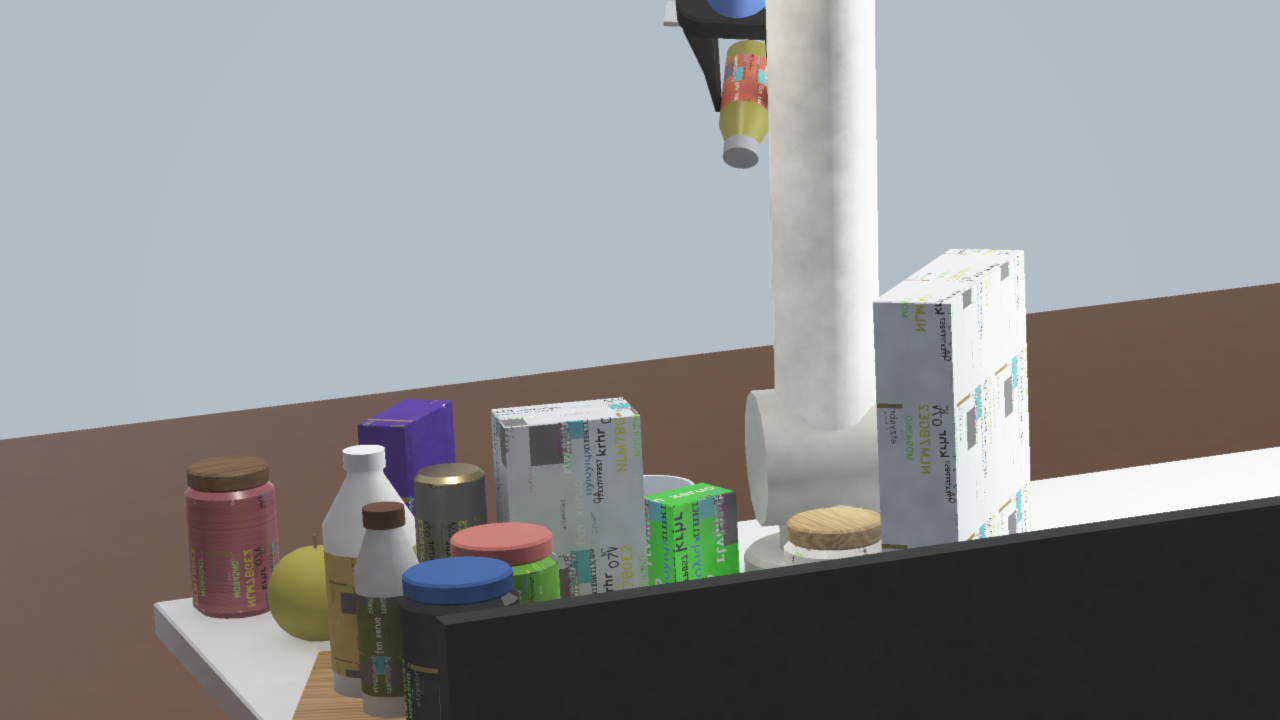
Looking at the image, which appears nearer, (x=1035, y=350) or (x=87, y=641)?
(x=87, y=641)

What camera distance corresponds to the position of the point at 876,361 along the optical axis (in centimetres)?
255.7

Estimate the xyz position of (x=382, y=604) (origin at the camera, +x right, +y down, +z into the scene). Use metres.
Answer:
(-0.180, 0.171, 2.635)

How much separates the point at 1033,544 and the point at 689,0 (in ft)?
3.00

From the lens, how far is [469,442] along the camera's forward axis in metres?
6.96

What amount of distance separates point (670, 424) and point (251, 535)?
13.508 ft

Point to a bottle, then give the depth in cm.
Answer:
(382, 607), 263.5 cm

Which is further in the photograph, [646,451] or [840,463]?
[646,451]

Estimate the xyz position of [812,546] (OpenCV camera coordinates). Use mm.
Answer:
(124, 134, 2715)

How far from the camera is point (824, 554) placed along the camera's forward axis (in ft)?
8.90

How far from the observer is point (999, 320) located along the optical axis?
2.65 m

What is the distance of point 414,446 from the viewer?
284.7 cm

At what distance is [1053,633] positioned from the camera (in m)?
2.27

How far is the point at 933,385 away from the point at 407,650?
40.4cm

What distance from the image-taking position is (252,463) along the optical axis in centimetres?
293.6

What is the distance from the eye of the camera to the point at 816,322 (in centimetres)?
283.2

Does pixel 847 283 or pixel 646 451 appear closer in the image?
pixel 847 283

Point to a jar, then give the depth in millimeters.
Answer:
[231, 535], 2912 millimeters

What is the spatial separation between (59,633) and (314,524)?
699 millimetres
